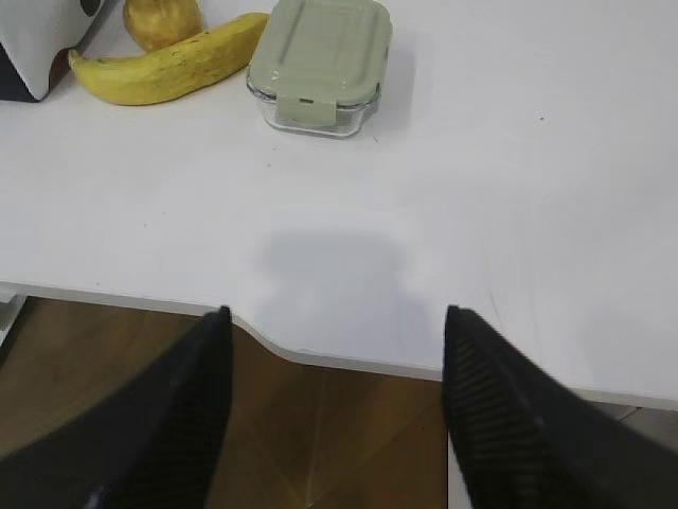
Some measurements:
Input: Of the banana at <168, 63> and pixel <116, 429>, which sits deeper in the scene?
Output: The banana at <168, 63>.
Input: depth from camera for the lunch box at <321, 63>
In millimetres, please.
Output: 402 millimetres.
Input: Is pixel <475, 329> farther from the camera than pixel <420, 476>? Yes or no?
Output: No.
